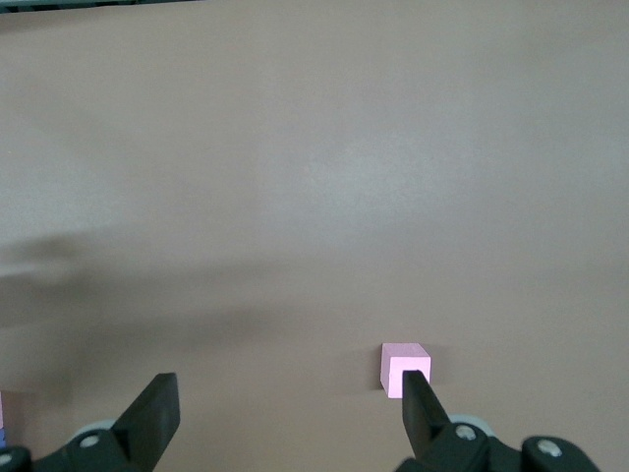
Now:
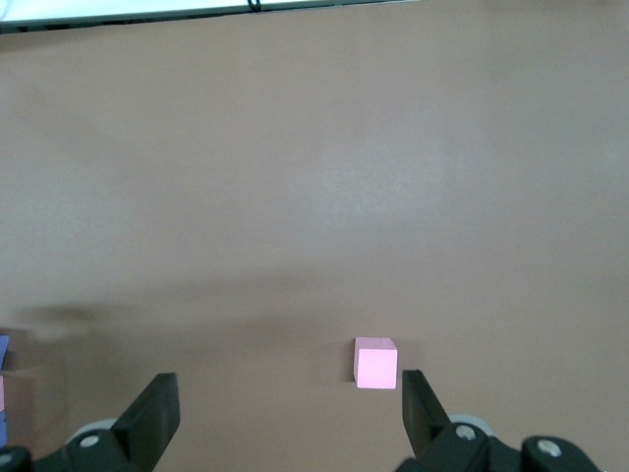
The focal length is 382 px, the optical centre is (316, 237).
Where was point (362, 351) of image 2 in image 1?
[393, 359]
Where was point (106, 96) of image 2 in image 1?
[110, 85]
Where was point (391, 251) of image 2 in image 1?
[420, 251]
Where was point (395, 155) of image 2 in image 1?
[424, 150]
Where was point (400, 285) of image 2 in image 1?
[429, 288]
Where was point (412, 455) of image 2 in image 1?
on the gripper
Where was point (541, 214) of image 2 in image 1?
[576, 212]
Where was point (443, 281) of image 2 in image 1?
[474, 283]
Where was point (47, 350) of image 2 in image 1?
[50, 363]
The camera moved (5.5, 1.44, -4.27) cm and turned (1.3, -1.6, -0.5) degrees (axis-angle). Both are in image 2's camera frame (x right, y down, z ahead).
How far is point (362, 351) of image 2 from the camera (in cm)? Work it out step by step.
Same point in image 1: (393, 359)
Lens distortion: small
Corrected for the turn = (393, 359) rotated by (-1.3, 1.6, 0.5) degrees = (404, 370)
Disparity in x = 404 − 362 = 42 px
Pixels from centre = 404 − 316 = 88 px
Depth = (focal length × move right − pixels from centre × move ahead) ÷ disparity = (382 × 5.5 − 88 × (-4.27)) ÷ 42 = (2101 − (-375.76)) ÷ 42 = 2476.76 ÷ 42 = 59.0 cm
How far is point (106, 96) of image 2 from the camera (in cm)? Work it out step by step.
Same point in image 1: (110, 85)
Lens distortion: small
Corrected for the turn = (110, 85) rotated by (-1.3, 1.6, 0.5) degrees = (127, 95)
Disparity in x = 127 − 106 = 21 px
Pixels from centre = 127 − 316 = -189 px
Depth = (focal length × move right − pixels from centre × move ahead) ÷ disparity = (382 × 5.5 − (-189) × (-4.27)) ÷ 21 = (2101 − 807.03) ÷ 21 = 1293.97 ÷ 21 = 61.6 cm
